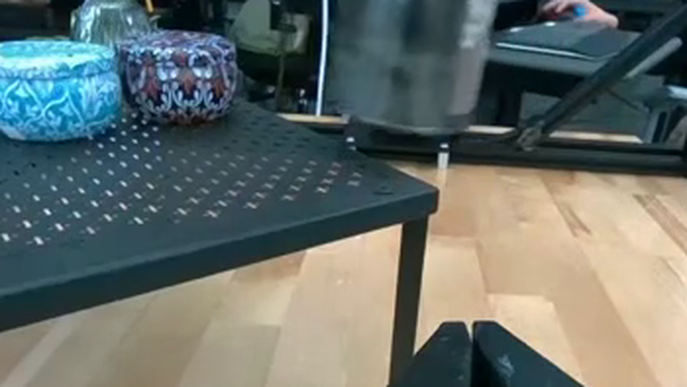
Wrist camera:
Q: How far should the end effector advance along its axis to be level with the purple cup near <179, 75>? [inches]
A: 9.2
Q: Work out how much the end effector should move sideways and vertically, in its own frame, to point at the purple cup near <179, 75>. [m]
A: 0.126 to the left and 0.023 up
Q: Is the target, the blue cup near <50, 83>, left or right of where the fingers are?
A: left
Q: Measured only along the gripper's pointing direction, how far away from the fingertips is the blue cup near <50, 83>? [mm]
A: 190
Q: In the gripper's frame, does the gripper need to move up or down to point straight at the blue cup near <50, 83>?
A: up
